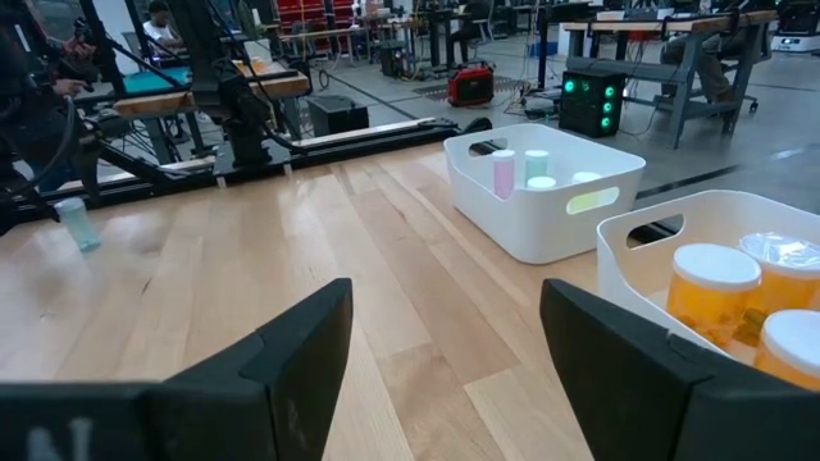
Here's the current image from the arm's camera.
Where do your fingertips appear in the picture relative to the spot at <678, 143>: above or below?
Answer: The fingertips appear below the spot at <678, 143> in the picture.
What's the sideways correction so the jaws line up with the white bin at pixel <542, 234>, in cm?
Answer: Maybe 11.0 cm to the right.
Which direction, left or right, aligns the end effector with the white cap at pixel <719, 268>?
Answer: Easy: right.
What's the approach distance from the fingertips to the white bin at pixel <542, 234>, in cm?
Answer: Roughly 25.7 cm ahead of the tips.
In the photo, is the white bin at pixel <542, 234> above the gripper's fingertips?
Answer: Yes.
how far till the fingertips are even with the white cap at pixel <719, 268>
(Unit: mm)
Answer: Roughly 138 mm.
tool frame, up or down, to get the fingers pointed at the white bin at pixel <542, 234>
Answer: Move down.
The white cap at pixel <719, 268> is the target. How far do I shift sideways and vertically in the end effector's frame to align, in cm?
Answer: Shift 18.4 cm to the right and 5.6 cm down.
